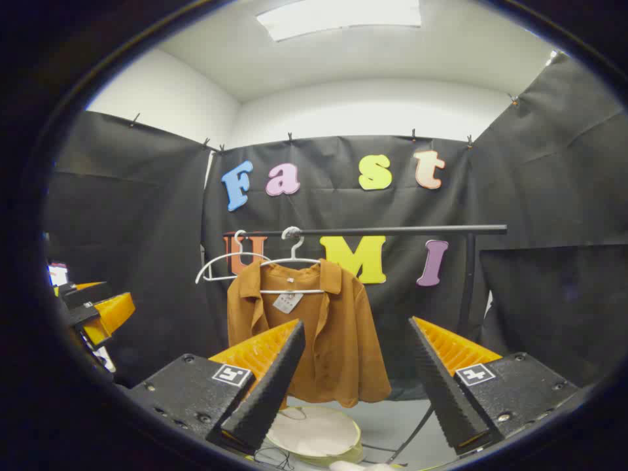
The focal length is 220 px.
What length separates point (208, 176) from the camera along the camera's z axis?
137.7 centimetres

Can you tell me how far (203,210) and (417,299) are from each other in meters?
1.510

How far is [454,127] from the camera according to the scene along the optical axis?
1257mm

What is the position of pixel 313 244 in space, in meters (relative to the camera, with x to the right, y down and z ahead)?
(-0.003, 0.055, 1.149)

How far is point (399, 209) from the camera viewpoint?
1092 mm

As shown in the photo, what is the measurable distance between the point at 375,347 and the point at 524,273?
2.397 ft

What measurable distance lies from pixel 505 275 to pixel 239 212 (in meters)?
1.566

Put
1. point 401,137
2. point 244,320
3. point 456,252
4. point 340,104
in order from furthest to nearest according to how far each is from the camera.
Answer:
point 340,104 → point 401,137 → point 456,252 → point 244,320

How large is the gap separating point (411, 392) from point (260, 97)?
345.5 cm

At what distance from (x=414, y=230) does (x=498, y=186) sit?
2.831ft

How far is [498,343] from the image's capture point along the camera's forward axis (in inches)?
24.09

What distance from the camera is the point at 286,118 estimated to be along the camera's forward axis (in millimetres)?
1738

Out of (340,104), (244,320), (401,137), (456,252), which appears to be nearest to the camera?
(244,320)

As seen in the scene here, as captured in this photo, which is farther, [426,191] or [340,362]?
[426,191]

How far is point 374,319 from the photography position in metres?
1.045

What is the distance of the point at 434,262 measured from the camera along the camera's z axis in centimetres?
98.7

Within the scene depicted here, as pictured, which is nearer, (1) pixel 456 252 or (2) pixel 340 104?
(1) pixel 456 252

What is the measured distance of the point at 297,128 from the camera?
1663 millimetres

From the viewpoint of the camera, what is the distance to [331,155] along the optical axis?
1230 millimetres

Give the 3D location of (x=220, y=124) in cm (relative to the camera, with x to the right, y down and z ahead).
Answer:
(-106.1, -130.9, 177.3)

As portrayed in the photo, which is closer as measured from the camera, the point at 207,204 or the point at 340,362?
the point at 340,362

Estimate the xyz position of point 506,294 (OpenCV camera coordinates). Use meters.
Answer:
(0.886, 0.318, 0.633)

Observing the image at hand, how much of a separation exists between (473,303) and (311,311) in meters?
0.916
